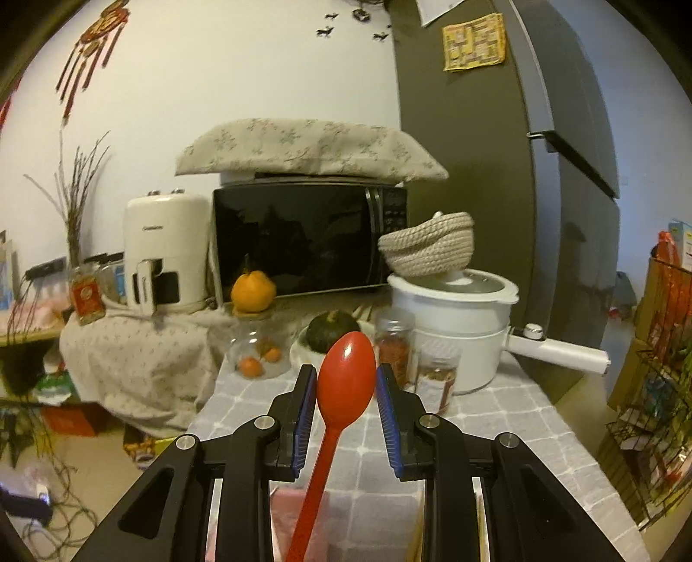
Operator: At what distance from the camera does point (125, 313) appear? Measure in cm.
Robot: About 47.9 centimetres.
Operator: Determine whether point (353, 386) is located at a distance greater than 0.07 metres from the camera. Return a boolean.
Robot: true
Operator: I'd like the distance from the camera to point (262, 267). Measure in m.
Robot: Roughly 0.527 metres.
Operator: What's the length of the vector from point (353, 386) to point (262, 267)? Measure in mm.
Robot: roughly 466 millimetres
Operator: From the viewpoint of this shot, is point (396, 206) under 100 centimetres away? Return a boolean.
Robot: true
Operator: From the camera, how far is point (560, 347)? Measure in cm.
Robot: 33.0 centimetres from the camera.
